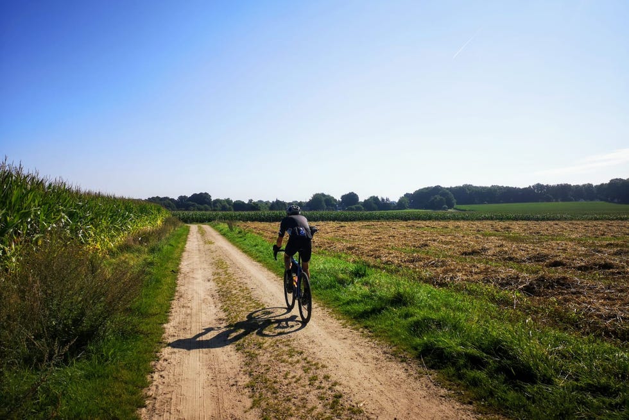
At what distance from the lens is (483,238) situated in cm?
2216

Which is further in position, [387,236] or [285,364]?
[387,236]

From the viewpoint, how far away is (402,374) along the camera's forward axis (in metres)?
4.47

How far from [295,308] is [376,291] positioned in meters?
2.26

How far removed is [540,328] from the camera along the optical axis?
5.79 metres

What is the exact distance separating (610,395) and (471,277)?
6.74 m

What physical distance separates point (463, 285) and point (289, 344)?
645cm

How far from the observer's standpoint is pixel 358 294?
802 centimetres

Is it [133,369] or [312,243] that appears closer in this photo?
[133,369]

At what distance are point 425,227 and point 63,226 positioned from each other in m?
34.6

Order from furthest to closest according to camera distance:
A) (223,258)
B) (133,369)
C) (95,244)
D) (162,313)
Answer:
(223,258) → (95,244) → (162,313) → (133,369)

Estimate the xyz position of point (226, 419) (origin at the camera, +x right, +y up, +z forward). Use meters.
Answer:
(-1.08, -2.58, 3.55)

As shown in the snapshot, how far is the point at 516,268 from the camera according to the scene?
1143 cm

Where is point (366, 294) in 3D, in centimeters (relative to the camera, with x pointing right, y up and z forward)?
(141, -232, 792)

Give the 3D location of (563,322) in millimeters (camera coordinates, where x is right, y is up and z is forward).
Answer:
(5500, -2484, 6395)

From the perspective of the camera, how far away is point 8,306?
4.00m

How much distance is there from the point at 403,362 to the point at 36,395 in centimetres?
506

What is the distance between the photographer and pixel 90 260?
6.03 m

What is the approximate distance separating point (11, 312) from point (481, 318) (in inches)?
320

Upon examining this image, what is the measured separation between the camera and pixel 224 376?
453 cm

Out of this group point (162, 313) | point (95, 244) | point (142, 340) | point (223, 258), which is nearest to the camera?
point (142, 340)

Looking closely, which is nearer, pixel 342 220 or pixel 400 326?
pixel 400 326

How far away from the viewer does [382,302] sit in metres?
7.18
